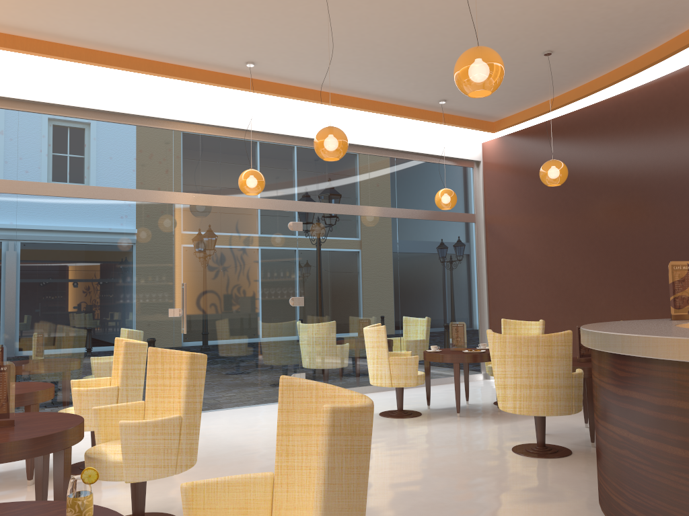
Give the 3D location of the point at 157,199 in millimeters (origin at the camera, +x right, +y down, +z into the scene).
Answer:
(-2206, -685, 7025)

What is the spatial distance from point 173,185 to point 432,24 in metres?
3.49

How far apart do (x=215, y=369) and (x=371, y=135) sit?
12.8 ft

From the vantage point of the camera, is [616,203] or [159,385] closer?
[159,385]

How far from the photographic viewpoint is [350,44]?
632 cm

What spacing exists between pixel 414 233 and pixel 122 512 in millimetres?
6080

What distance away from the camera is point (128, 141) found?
22.7ft

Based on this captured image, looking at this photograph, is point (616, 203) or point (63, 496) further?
point (616, 203)

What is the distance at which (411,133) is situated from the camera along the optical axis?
29.4ft

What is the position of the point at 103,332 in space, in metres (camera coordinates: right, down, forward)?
(-2.68, 0.83, 6.62)

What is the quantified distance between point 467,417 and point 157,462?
404cm

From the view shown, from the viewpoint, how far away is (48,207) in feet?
21.1

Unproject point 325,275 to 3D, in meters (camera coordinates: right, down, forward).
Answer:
(-0.26, 0.24, 8.11)

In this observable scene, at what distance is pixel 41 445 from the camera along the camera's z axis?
2.84m

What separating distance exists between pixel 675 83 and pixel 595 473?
469 cm

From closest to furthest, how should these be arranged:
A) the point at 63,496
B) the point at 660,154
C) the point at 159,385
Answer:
the point at 63,496
the point at 159,385
the point at 660,154

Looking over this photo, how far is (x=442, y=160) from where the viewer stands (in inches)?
367

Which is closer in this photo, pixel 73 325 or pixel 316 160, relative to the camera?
pixel 73 325

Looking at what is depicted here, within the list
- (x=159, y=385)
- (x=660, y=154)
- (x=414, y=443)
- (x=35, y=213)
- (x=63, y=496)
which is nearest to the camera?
(x=63, y=496)

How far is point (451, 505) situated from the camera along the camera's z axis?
12.2 feet

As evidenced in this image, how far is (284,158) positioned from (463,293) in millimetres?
3553

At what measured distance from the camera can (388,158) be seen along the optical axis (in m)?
8.81

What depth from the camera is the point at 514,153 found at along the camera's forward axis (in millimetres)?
9068
